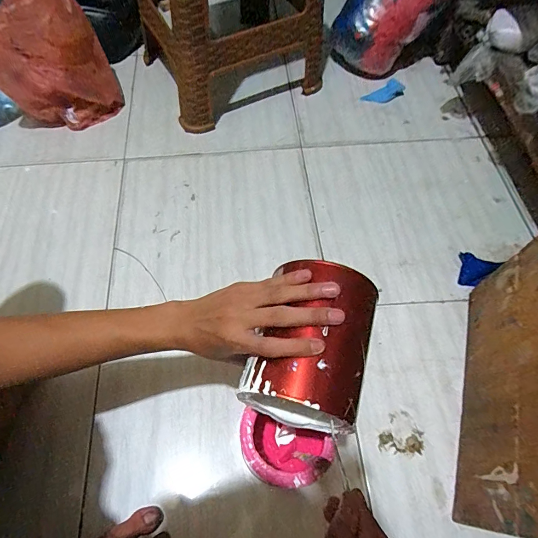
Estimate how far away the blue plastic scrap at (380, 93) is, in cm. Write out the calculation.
Endpoints: (363, 101), (397, 80)
Real size ~ 9.8 cm
Apparent size = sqrt((397 - 363)**2 + (101 - 80)**2) = 40 px
Focal length ~ 370 px
Distance = focal length * real size / apparent size = 370 * 9.8 / 40 = 90.7 cm
